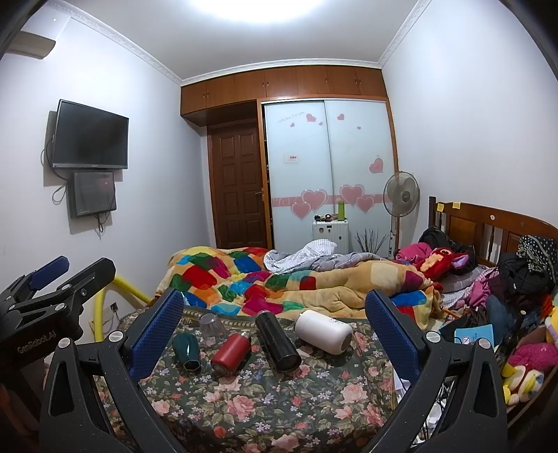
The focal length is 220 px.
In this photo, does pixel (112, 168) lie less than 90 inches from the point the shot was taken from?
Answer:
Yes
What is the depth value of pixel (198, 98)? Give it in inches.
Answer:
85.3 inches
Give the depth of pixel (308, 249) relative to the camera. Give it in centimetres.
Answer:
126.7 centimetres
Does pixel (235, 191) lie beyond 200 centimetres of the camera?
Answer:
Yes
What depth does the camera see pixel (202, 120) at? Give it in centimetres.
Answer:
255.5 centimetres
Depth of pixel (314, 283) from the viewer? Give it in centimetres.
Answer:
94.8 centimetres
